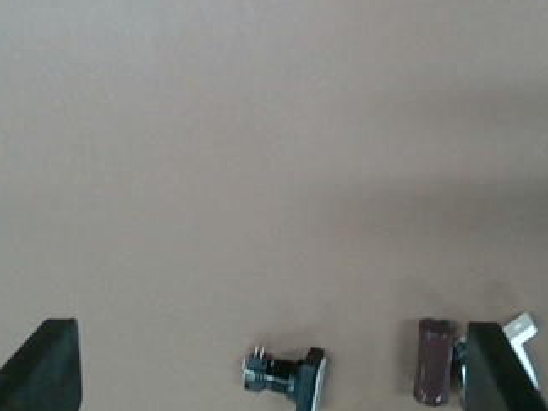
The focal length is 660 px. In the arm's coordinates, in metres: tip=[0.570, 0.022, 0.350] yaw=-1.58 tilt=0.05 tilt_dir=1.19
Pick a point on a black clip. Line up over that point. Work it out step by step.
Black clip: at (288, 379)
Going straight down, the gripper lands at: (321, 157)
Offset right in the picture ≈ -0.028 m
Offset up in the picture ≈ -0.175 m
Picture right, in the arm's axes = (cos(yaw), sin(yaw)) = (cos(-1.58), sin(-1.58)) = (-0.009, -1.000)
Picture up, in the arm's axes = (-sin(yaw), cos(yaw)) = (1.000, -0.009)
Move = offset right × picture right + offset up × picture up = -0.028 × (-0.009, -1.000) + (-0.175) × (1.000, -0.009) = (-0.175, 0.030) m
Target = tip + move = (0.570, 0.022) + (-0.175, 0.030) = (0.395, 0.052) m
Length of the move = √((-0.175)² + 0.030²) = 0.178 m
Lined up to begin with (within 0.02 m)? 0.178 ≥ 0.02, so no
